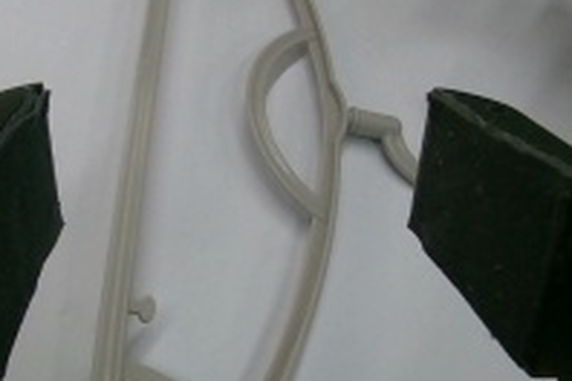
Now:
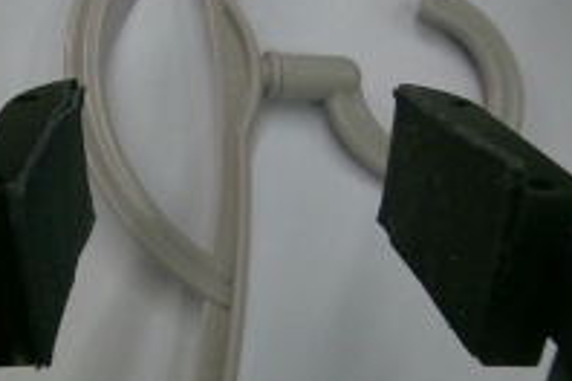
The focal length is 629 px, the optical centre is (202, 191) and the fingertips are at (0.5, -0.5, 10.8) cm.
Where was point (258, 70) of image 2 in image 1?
[346, 115]
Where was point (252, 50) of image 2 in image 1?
[343, 105]
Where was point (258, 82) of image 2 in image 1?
[346, 120]
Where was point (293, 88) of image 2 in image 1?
[364, 127]
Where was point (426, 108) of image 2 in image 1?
[463, 113]
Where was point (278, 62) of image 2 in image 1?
[357, 113]
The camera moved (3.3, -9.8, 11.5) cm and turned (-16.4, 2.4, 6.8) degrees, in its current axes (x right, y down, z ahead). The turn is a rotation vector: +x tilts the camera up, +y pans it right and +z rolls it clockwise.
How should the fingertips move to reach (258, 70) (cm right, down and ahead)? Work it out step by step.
In image 1: (346, 115)
Lens distortion: small
With the camera's turn undone = (346, 115) rotated by (16.4, -2.4, -6.8) degrees = (307, -95)
Shift in y = -95 − 70 = -165 px
Pixels from centre = -95 − 191 = -286 px
Depth = (focal length × move down − pixels from centre × move ahead) ÷ shift = (629 × (-9.8) − (-286) × 11.5) ÷ (-165) = (-6164.2 − (-3289)) ÷ (-165) = -2875.2 ÷ (-165) = 17.4 cm
Right of the camera = (x − centre x) × depth ÷ focal length = (258 − 202) × 17.4 ÷ 629 = 1.5 cm
Down from the camera = (y − centre y) × depth ÷ focal length = (70 − 191) × 17.4 ÷ 629 = -3.3 cm
Offset = (right, down, depth) − fingertips = (1.5, -3.3, 17.4) − (0.5, -0.5, 10.8) = (1.0, -2.8, 6.6) cm
Between the fingers? no
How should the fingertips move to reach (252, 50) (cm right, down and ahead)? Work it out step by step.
In image 1: (343, 105)
Lens distortion: small
With the camera's turn undone = (343, 105) rotated by (16.4, -2.4, -6.8) degrees = (303, -106)
Shift in y = -106 − 50 = -156 px
Pixels from centre = -106 − 191 = -297 px
Depth = (focal length × move down − pixels from centre × move ahead) ÷ shift = (629 × (-9.8) − (-297) × 11.5) ÷ (-156) = (-6164.2 − (-3415.5)) ÷ (-156) = -2748.7 ÷ (-156) = 17.6 cm
Right of the camera = (x − centre x) × depth ÷ focal length = (252 − 202) × 17.6 ÷ 629 = 1.4 cm
Down from the camera = (y − centre y) × depth ÷ focal length = (50 − 191) × 17.6 ÷ 629 = -3.9 cm
Offset = (right, down, depth) − fingertips = (1.4, -3.9, 17.6) − (0.5, -0.5, 10.8) = (0.9, -3.4, 6.8) cm
Between the fingers? no
